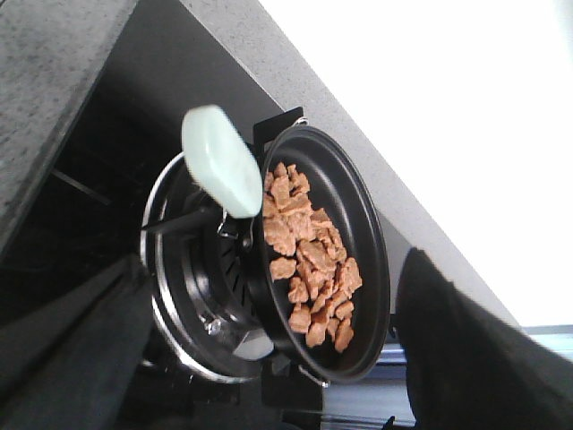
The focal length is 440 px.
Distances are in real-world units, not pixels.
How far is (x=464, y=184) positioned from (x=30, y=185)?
60.8 centimetres

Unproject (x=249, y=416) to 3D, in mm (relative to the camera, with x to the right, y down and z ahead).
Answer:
(-27, 158, 316)

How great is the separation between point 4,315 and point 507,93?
52.8 cm

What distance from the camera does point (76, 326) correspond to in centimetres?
7.5

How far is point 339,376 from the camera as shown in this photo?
259 millimetres

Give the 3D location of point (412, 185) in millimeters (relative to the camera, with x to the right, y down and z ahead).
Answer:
(201, -15, 707)

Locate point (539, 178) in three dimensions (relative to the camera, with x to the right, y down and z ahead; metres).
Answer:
(0.366, -0.024, 0.643)

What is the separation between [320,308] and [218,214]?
0.100m

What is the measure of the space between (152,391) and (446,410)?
0.215 m

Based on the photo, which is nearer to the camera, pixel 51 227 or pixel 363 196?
pixel 51 227

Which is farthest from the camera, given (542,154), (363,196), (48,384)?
(542,154)

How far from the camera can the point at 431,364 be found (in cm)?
9.5

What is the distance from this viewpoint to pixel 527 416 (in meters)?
0.067

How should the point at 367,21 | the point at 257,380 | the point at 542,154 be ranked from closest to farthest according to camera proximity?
the point at 257,380 < the point at 367,21 < the point at 542,154

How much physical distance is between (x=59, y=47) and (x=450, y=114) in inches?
17.82

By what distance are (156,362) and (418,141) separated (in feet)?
1.540

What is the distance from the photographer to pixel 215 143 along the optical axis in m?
0.169

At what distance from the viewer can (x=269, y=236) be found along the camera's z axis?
0.266 metres

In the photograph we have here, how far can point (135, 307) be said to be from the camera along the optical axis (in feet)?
0.317

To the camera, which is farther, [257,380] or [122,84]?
[257,380]

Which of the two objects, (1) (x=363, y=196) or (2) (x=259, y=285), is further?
(1) (x=363, y=196)

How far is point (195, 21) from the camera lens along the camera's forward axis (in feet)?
1.208

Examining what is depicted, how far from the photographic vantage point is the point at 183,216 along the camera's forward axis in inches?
9.64
